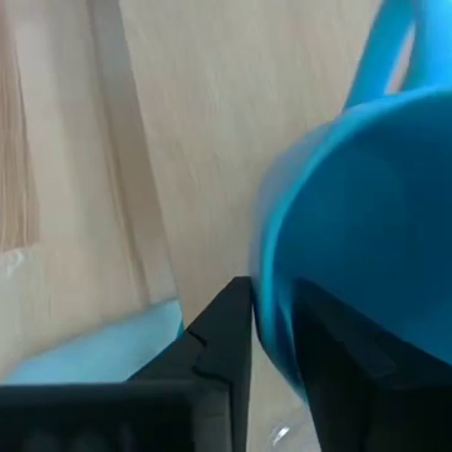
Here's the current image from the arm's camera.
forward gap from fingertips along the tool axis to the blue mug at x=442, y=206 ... 3.7cm
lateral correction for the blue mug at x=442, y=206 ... right: 5.8cm
